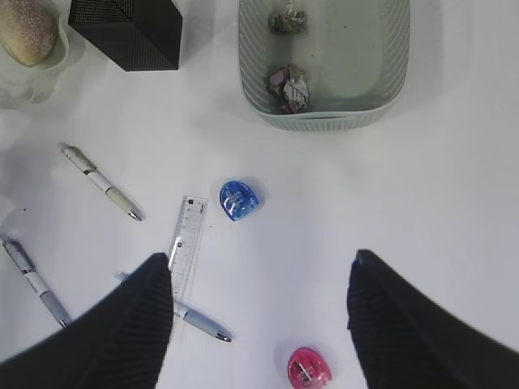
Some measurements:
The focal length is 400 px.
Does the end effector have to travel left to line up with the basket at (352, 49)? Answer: no
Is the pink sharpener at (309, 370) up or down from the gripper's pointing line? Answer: down
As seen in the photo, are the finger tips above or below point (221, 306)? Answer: above
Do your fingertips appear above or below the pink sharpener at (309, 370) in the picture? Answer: above
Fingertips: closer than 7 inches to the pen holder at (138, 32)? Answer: no
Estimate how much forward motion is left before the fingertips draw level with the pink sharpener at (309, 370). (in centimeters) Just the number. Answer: 17
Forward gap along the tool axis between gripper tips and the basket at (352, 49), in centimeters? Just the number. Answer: 36
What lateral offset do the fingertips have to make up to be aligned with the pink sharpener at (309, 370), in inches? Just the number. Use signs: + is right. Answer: +2
